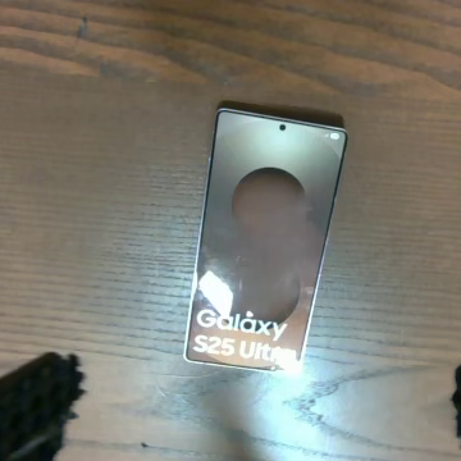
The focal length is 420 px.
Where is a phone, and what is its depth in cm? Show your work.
Position in the image: (277, 159)
Opposite edges: (200, 229), (324, 248)
Span in the image = √((324 - 200)² + (248 - 229)²) = 125 px
Actual span ≈ 7.6 cm
Distance = focal length × actual span / span in the image = 420 × 7.6 / 125 = 25.5 cm
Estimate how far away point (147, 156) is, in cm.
24.3
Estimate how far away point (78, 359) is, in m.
0.274
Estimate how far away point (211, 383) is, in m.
0.286
